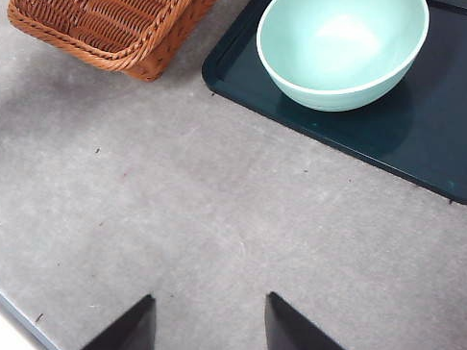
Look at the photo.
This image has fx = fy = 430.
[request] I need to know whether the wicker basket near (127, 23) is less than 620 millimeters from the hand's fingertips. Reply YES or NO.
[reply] YES
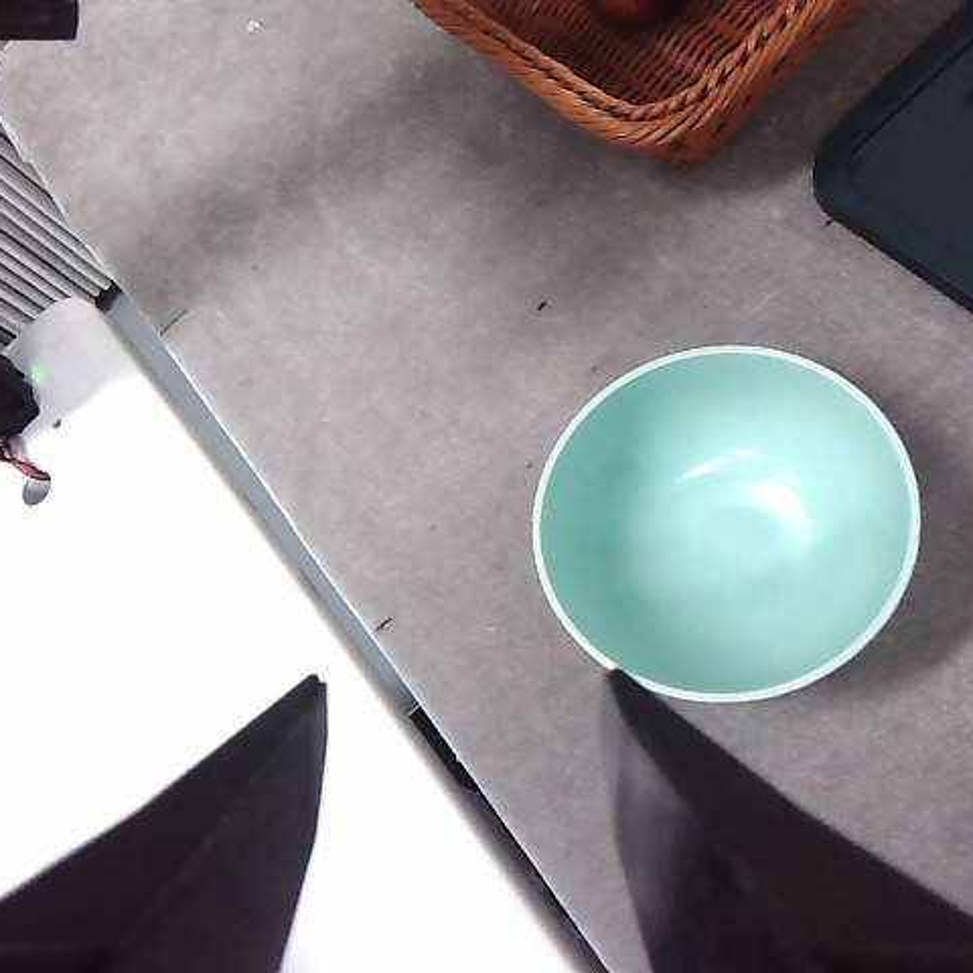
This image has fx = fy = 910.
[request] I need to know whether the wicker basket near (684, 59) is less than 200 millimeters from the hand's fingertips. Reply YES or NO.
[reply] NO
